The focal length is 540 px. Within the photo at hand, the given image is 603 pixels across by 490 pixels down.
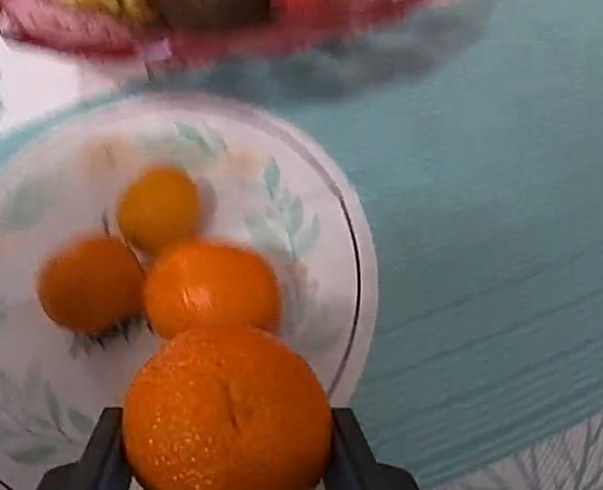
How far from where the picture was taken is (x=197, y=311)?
161 millimetres

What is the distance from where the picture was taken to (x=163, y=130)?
0.247 metres

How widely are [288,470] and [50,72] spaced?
0.908ft

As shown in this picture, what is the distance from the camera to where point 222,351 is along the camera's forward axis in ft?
0.354

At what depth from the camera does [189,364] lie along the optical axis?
0.105m

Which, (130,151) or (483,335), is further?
(130,151)

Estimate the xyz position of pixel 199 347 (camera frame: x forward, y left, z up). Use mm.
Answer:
(109, 21, -22)

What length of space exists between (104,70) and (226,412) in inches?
9.49

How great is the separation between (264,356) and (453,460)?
0.321 ft

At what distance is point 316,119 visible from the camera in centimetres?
24.4

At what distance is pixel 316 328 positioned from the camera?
194mm

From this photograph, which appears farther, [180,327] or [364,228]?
[364,228]

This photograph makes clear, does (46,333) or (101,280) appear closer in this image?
(101,280)

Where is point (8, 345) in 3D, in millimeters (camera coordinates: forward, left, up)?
(196, 122, -41)

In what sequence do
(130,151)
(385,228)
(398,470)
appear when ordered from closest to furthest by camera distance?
(398,470)
(385,228)
(130,151)

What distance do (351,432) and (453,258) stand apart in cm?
11.6

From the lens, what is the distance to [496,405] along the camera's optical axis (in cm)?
17.6

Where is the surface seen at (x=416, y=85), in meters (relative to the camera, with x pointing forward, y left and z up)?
(0.252, -0.058, 0.079)

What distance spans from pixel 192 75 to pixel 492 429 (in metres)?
0.218

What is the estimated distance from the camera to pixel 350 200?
22.1 centimetres

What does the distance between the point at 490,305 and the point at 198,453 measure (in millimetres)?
137

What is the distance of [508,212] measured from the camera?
0.214 metres

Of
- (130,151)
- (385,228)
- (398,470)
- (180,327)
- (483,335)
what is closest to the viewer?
(398,470)
